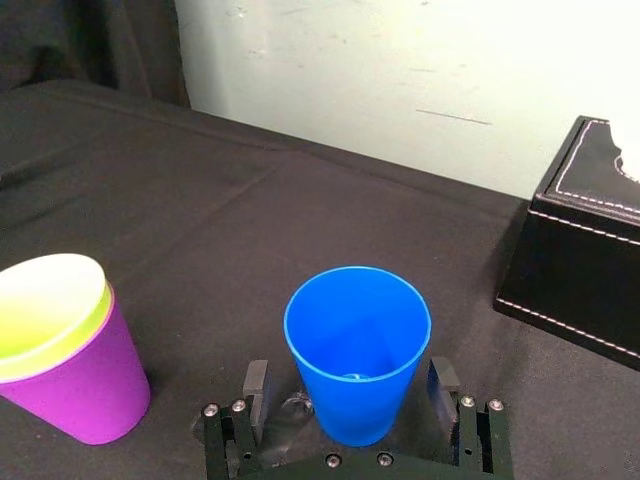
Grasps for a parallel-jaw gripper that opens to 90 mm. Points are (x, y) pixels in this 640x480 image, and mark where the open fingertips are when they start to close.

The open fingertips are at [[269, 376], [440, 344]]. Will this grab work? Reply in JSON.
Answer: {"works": true}

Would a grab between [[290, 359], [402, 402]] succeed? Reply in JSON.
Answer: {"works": false, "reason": "too_narrow"}

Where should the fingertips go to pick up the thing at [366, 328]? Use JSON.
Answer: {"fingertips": [[269, 352], [445, 358]]}

